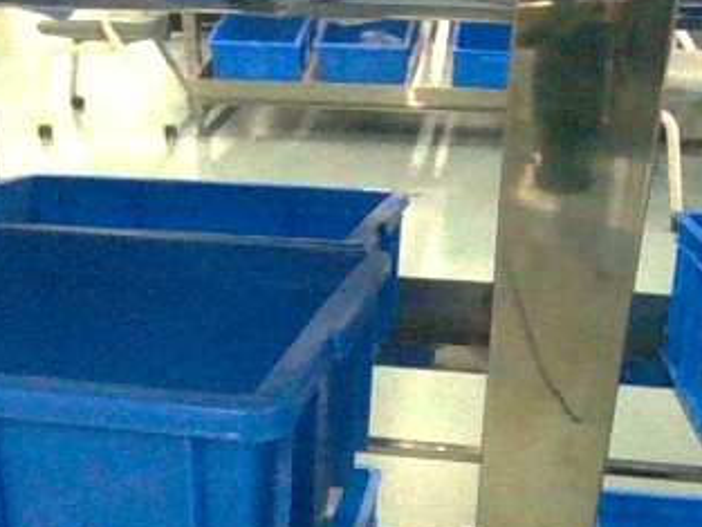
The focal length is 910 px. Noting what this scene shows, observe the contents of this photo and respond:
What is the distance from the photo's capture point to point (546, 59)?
9.00 inches

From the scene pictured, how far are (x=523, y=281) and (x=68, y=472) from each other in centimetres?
25.8

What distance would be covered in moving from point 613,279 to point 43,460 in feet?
0.933

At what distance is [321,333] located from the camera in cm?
49.1

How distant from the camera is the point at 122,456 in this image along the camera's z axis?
15.90 inches

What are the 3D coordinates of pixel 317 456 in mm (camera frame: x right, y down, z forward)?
(-18, 105, 485)

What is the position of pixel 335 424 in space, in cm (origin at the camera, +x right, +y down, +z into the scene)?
(-1.1, 10.8, 59.9)

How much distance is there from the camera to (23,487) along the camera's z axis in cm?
42.1

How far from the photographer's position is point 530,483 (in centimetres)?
27.5

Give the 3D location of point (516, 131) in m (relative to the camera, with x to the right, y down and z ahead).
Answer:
(0.044, -0.035, 0.245)

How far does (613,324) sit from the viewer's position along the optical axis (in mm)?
252

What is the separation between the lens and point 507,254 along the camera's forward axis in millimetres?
254

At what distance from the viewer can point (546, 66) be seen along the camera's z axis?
229 millimetres

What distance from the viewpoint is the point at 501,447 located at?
0.271 metres
